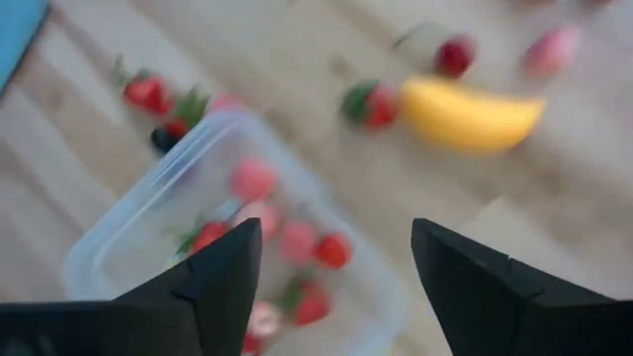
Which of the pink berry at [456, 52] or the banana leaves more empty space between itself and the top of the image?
the banana
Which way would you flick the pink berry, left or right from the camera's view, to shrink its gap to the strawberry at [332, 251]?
left
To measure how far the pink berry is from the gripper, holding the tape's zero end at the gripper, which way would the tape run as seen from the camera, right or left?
right
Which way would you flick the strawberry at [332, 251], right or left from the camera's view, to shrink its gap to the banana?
right
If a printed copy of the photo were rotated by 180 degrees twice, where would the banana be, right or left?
right
